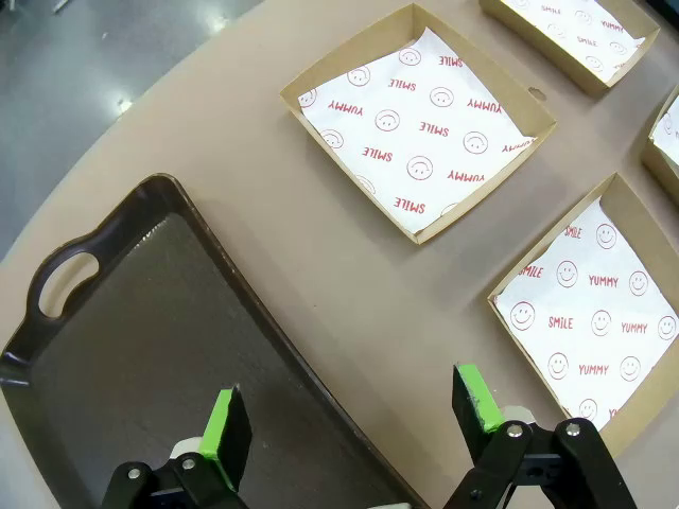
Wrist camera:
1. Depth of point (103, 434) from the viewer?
25.3cm
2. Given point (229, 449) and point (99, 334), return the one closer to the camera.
Point (229, 449)
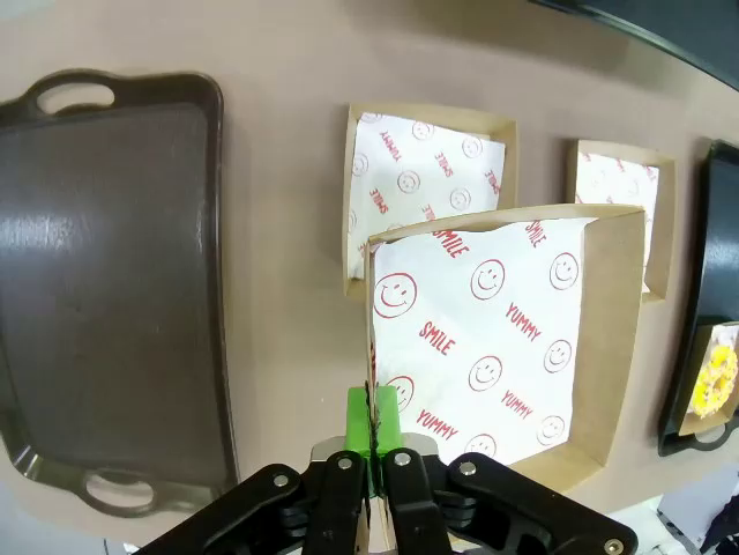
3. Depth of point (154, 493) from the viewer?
35.1cm
